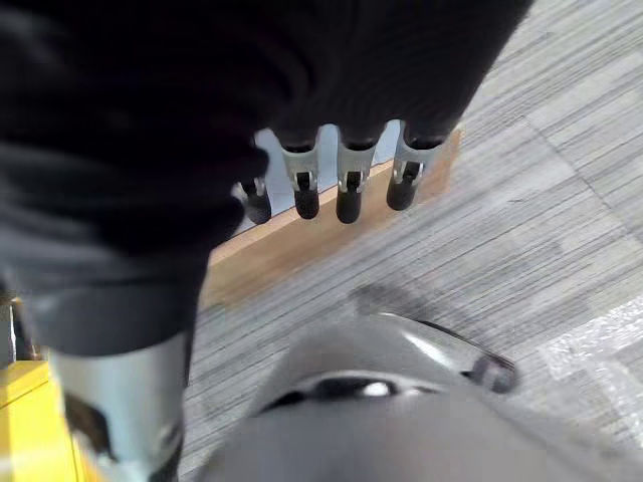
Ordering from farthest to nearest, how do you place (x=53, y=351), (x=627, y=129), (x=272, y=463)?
1. (x=627, y=129)
2. (x=272, y=463)
3. (x=53, y=351)

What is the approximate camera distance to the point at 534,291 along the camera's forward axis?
1.590ft

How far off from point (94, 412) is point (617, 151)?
27.89 inches

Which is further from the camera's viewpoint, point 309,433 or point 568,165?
point 568,165

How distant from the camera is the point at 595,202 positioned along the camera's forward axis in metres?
0.488

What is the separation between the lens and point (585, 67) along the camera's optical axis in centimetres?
53.4

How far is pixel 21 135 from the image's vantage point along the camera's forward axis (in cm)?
4.6

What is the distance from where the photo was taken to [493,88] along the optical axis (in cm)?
57.0

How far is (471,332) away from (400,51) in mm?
512

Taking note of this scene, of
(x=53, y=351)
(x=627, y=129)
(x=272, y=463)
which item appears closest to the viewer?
(x=53, y=351)

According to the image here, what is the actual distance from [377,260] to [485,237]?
17.5 cm

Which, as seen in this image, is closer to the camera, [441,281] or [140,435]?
[140,435]

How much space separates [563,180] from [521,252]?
0.441 ft

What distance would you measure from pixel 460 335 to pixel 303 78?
0.518 meters

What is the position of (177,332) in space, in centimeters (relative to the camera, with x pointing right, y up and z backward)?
(-2.9, -1.7, -7.2)

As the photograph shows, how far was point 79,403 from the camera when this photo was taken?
70 millimetres

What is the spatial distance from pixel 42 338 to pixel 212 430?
1.975ft

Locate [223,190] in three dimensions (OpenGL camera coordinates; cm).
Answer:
(-1.7, 1.4, -6.6)

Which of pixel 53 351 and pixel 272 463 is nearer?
pixel 53 351

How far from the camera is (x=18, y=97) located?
4.4cm

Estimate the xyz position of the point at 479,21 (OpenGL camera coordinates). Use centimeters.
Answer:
(3.6, 4.9, -6.6)

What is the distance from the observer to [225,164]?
64 mm

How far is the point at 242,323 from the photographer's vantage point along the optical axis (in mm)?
602
